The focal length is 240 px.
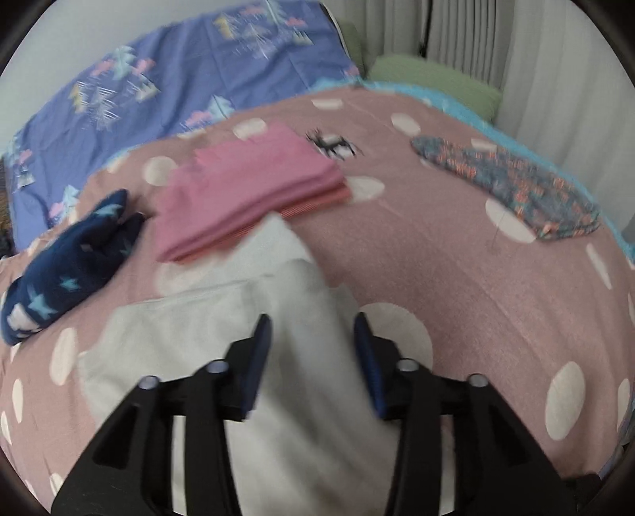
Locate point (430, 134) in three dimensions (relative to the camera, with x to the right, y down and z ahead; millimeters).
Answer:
(245, -262, 432)

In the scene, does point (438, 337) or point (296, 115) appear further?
point (296, 115)

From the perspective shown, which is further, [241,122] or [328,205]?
[241,122]

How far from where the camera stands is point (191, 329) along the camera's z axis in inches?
6.20

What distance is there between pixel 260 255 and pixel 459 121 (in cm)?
61.9

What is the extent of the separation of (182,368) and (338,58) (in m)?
1.057

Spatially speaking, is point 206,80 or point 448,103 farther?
point 206,80

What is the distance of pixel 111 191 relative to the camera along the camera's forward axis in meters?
0.353

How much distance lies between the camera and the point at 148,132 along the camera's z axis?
22.57 inches

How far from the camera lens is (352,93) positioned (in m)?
0.521

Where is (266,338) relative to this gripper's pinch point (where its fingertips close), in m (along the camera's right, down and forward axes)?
(-0.022, 0.001, -0.026)

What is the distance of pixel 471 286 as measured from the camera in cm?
16.3

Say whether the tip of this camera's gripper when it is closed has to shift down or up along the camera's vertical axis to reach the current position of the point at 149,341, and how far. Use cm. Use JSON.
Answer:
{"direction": "down", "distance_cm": 3.2}

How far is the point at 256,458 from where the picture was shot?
96 millimetres

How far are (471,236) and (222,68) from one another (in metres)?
0.888

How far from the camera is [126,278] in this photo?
20.8 centimetres

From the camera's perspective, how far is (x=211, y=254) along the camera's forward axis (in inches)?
8.15

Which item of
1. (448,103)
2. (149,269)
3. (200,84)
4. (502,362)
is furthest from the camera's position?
(200,84)

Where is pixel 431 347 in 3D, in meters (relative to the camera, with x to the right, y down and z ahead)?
(0.078, 0.060, 0.143)

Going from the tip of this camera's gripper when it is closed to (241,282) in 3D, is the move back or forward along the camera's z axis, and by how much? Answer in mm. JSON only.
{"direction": "forward", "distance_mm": 35}

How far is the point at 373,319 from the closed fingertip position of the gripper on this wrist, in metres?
0.050

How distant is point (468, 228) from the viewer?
0.198m

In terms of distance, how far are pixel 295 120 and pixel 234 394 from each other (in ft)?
1.675

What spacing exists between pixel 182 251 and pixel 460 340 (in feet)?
0.771

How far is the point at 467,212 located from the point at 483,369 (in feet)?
0.511

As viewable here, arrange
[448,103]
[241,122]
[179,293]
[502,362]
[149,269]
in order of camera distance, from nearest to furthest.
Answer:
[502,362] < [179,293] < [149,269] < [241,122] < [448,103]

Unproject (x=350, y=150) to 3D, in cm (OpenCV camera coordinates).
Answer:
(6.4, -19.4, 40.7)
